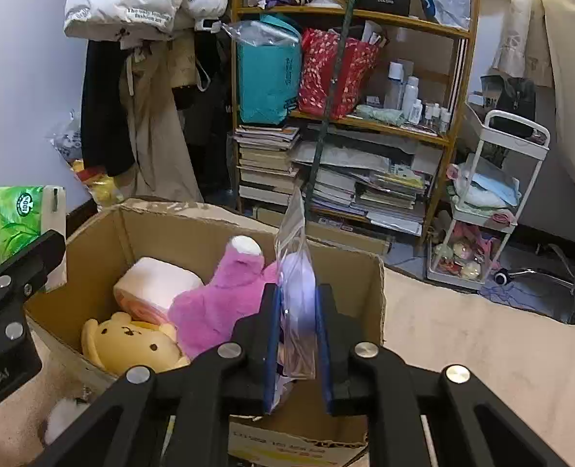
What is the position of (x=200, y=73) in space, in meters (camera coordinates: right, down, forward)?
(-0.300, -0.539, 0.887)

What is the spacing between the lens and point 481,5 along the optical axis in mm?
621

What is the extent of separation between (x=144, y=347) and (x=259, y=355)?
173 mm

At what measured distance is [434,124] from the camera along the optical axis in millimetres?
781

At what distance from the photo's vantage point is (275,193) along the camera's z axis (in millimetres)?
1011

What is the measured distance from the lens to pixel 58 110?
771 mm

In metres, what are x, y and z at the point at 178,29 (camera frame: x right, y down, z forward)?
(-0.329, -0.595, 0.690)

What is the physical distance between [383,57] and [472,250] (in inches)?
27.34

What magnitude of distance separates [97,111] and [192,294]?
83.5 cm

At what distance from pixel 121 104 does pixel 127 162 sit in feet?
0.656

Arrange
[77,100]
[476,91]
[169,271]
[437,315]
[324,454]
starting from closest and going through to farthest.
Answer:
1. [324,454]
2. [169,271]
3. [437,315]
4. [476,91]
5. [77,100]

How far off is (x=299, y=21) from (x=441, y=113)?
1.659ft

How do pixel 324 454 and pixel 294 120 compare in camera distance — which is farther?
pixel 294 120

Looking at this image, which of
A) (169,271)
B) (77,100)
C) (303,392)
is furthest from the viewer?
(77,100)

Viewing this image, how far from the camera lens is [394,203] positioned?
939 millimetres

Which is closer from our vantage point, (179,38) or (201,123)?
(179,38)

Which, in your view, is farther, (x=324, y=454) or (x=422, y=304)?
(x=422, y=304)

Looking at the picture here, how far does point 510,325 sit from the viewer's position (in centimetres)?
27.8

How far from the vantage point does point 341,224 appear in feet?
3.399

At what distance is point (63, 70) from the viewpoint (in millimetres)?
717

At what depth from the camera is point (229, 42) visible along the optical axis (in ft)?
2.889

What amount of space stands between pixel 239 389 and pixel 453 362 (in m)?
0.270

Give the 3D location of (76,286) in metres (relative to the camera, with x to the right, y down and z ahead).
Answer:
(-0.184, 0.048, 0.211)
